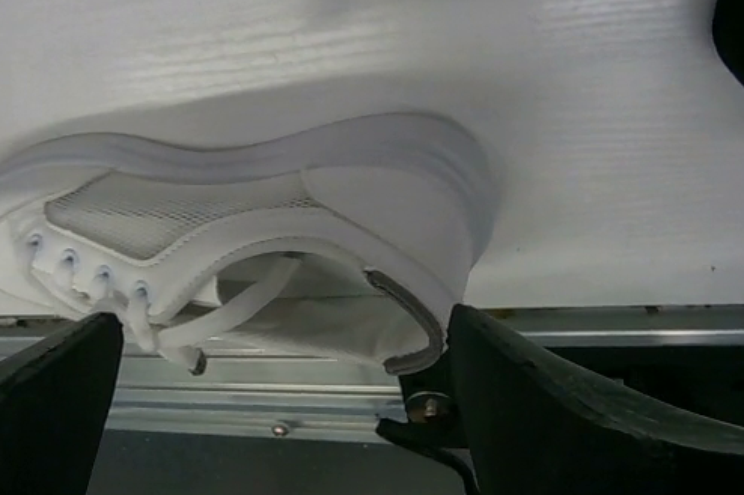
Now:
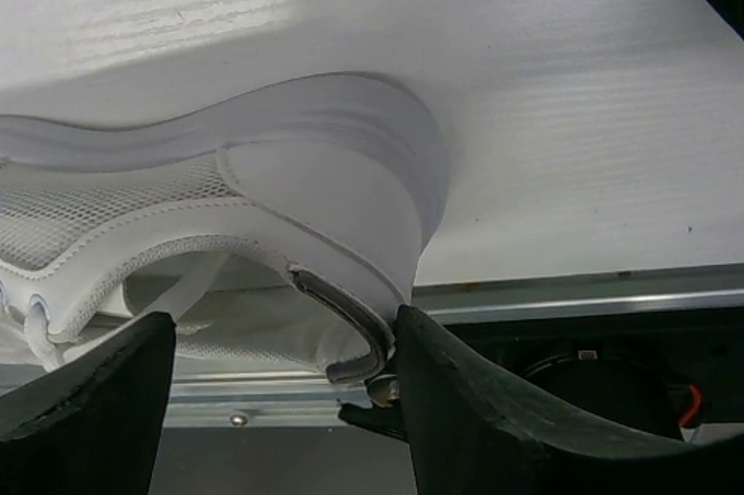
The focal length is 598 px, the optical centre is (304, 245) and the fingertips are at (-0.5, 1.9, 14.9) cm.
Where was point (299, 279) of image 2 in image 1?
[372, 277]
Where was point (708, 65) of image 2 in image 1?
[729, 123]
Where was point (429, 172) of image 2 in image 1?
[481, 200]
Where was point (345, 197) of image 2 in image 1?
[409, 212]
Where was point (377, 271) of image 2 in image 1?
[436, 277]
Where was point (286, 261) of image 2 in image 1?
[362, 262]
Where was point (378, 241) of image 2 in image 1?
[435, 250]
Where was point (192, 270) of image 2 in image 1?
[266, 275]
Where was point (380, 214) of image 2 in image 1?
[437, 228]
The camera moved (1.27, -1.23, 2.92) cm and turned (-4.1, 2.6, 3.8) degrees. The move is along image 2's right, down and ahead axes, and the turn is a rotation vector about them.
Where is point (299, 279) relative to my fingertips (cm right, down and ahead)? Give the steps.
Match in image 1: (372, 277)
Lens distortion: small
Without the rotation = (372, 277) rotated by (4.1, -2.6, -3.8) degrees = (345, 231)
Disparity in y = 231 - 279 = -48 px
Pixels from centre = 231 - 245 = -14 px
Depth = (focal length * move down - pixels from centre * move ahead) / disparity = (598 * (-1.23) - (-14) * 2.92) / (-48) = (-735.54 - (-40.88)) / (-48) = -694.66 / (-48) = 14.5 cm
Right of the camera = (x - centre x) * depth / focal length = (299 - 304) * 14.5 / 598 = -0.1 cm
Down from the camera = (y - centre y) * depth / focal length = (279 - 245) * 14.5 / 598 = 0.8 cm
From the fingertips = (right, down, depth) - fingertips = (-0.1, 0.8, 14.5) - (-0.5, 1.9, 14.9) = (0.4, -1.1, -0.4) cm
Between the fingers? maybe
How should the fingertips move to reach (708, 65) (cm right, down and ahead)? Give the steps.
Match in image 1: (729, 123)
Lens distortion: small
Without the rotation = (729, 123) rotated by (4.1, -2.6, -3.8) degrees = (687, 55)
Disparity in x = 687 - 708 = -21 px
Pixels from centre = 687 - 304 = 383 px
Depth = (focal length * move right - pixels from centre * move ahead) / disparity = (598 * 1.27 - 383 * 2.92) / (-21) = (759.46 - 1118.36) / (-21) = -358.9 / (-21) = 17.1 cm
Right of the camera ≈ 11.7 cm
Down from the camera ≈ -5.3 cm
From the fingertips = (right, down, depth) - fingertips = (11.7, -5.3, 17.1) - (-0.5, 1.9, 14.9) = (12.2, -7.2, 2.2) cm
Between the fingers? no
